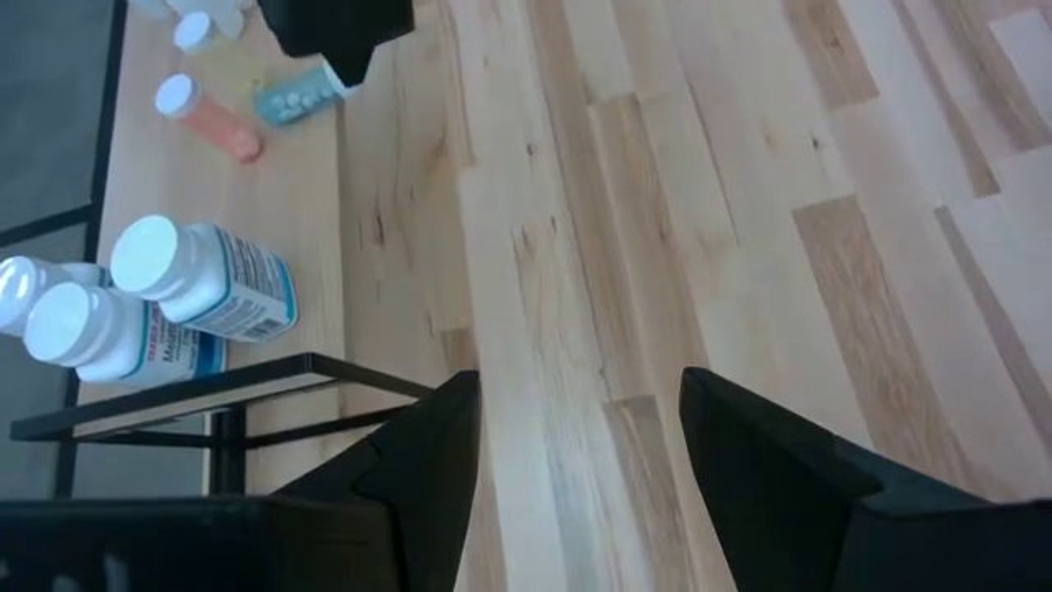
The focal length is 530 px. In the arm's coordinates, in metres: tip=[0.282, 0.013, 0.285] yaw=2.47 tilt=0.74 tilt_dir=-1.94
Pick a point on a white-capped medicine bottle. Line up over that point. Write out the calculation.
White-capped medicine bottle: pixel (30, 273)
Where the gripper would land: (656, 465)
Gap right in the picture ≈ -0.287 m
Gap up in the picture ≈ 0.083 m
Picture right, in the arm's axes = (cos(yaw), sin(yaw)) = (cos(2.47), sin(2.47)) = (-0.783, 0.622)
Picture up, in the arm's axes = (-sin(yaw), cos(yaw)) = (-0.622, -0.783)
Move = gap right * picture right + gap up * picture up = -0.287 * (-0.783, 0.622) + 0.083 * (-0.622, -0.783) = (0.173, -0.244) m
Goal = tip + move = (0.282, 0.013) + (0.173, -0.244) = (0.455, -0.231) m
Length of the move = sqrt(0.173^2 + (-0.244)^2) = 0.299 m
Lined up to begin with (within 0.02 m)? 0.299 >= 0.02, so no
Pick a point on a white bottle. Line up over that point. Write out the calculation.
White bottle: pixel (217, 282)
Where the gripper would land: (656, 465)
Gap right in the picture ≈ -0.195 m
Gap up in the picture ≈ 0.079 m
Picture right, in the arm's axes = (cos(yaw), sin(yaw)) = (cos(2.47), sin(2.47)) = (-0.783, 0.622)
Picture up, in the arm's axes = (-sin(yaw), cos(yaw)) = (-0.622, -0.783)
Move = gap right * picture right + gap up * picture up = -0.195 * (-0.783, 0.622) + 0.079 * (-0.622, -0.783) = (0.104, -0.183) m
Goal = tip + move = (0.282, 0.013) + (0.104, -0.183) = (0.386, -0.170) m
Length of the move = sqrt(0.104^2 + (-0.183)^2) = 0.210 m
Lined up to begin with (within 0.02 m)? 0.210 >= 0.02, so no
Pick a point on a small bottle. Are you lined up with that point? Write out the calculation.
Small bottle: pixel (184, 104)
Where the gripper would land: (656, 465)
Gap right in the picture ≈ -0.244 m
Gap up in the picture ≈ 0.194 m
Picture right, in the arm's axes = (cos(yaw), sin(yaw)) = (cos(2.47), sin(2.47)) = (-0.783, 0.622)
Picture up, in the arm's axes = (-sin(yaw), cos(yaw)) = (-0.622, -0.783)
Move = gap right * picture right + gap up * picture up = -0.244 * (-0.783, 0.622) + 0.194 * (-0.622, -0.783) = (0.070, -0.304) m
Goal = tip + move = (0.282, 0.013) + (0.070, -0.304) = (0.352, -0.291) m
Length of the move = sqrt(0.070^2 + (-0.304)^2) = 0.312 m
Lined up (within 0.02 m)? 0.312 >= 0.02, so no
